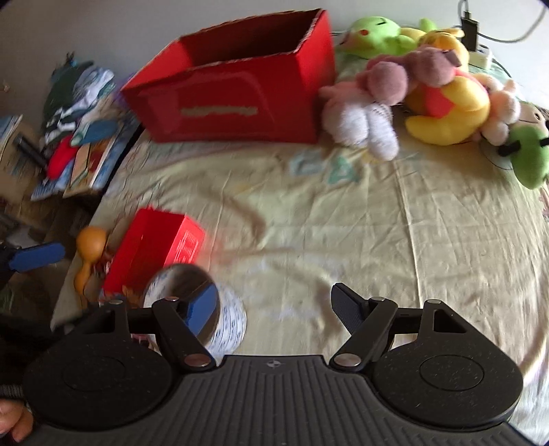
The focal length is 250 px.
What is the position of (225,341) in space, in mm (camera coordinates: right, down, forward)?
(-38, 93, 186)

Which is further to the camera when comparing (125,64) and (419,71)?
(125,64)

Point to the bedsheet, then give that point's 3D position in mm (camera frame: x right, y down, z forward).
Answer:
[309, 212], at (36, -11, 264)

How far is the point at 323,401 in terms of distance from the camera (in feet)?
0.14

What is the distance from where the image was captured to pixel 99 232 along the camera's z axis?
0.934 ft

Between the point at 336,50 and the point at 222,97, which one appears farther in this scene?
the point at 336,50

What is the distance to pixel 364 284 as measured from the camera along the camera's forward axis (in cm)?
21.3

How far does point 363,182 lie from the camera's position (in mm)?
269

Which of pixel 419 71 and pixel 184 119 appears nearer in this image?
pixel 419 71

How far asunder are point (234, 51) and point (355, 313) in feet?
1.46

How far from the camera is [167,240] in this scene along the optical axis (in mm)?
245

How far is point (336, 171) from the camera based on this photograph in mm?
284

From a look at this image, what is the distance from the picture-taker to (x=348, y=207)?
0.26m

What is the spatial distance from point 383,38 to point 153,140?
1.454 ft

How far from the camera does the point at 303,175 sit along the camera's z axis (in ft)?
0.96

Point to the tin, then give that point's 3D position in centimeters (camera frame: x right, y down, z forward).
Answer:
[233,320], at (-3.3, 7.8, 19.5)

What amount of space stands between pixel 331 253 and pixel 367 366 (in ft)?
0.60

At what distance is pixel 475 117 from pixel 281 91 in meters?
0.22

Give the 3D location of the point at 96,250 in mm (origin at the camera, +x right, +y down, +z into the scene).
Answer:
(-228, 34, 273)
